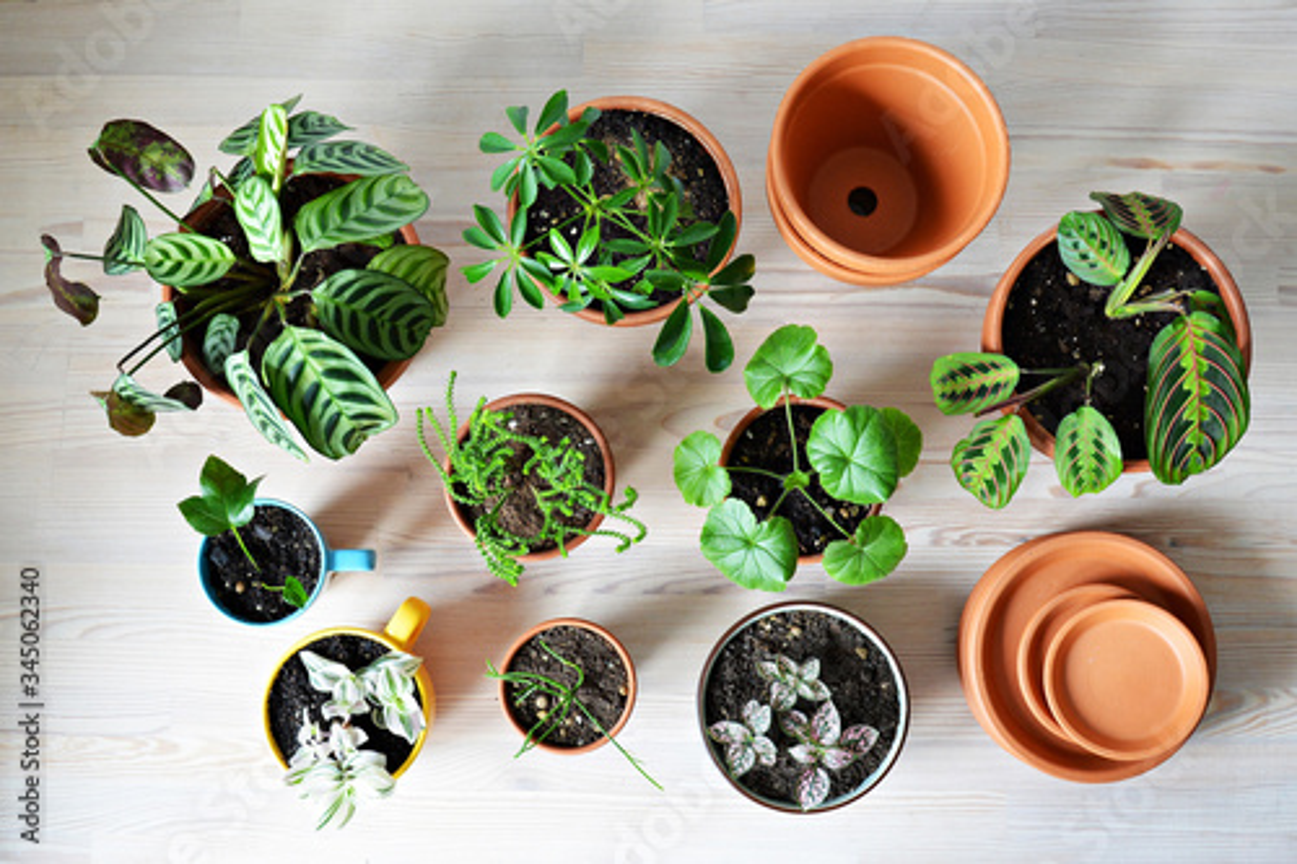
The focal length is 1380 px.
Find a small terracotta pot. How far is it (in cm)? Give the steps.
Pixel: (1046, 240)
Edge pixels: (981, 346), (1238, 291)
Apparent size = sqrt((1238 - 981)^2 + (346 - 291)^2) = 263 px
Real size ≈ 16.1 cm
Depth = focal length * real size / apparent size = 1380 * 16.1 / 263 = 84.5 cm
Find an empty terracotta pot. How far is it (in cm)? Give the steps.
Pixel: (888, 156)
Edge pixels: (802, 255), (966, 66)
Apparent size = sqrt((966 - 802)^2 + (255 - 66)^2) = 250 px
Real size ≈ 15.6 cm
Depth = focal length * real size / apparent size = 1380 * 15.6 / 250 = 86.1 cm
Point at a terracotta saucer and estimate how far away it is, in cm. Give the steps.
Pixel: (1025, 600)
Edge pixels: (992, 738), (1129, 538)
Apparent size = sqrt((1129 - 992)^2 + (738 - 538)^2) = 242 px
Real size ≈ 15.0 cm
Depth = focal length * real size / apparent size = 1380 * 15.0 / 242 = 85.5 cm
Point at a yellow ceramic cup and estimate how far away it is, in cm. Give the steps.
Pixel: (387, 636)
Edge pixels: (263, 720), (426, 621)
Apparent size = sqrt((426 - 263)^2 + (720 - 621)^2) = 191 px
Real size ≈ 11.9 cm
Depth = focal length * real size / apparent size = 1380 * 11.9 / 191 = 86.0 cm
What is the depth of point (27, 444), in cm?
91.3
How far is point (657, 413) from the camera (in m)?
0.912
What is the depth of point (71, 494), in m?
0.912
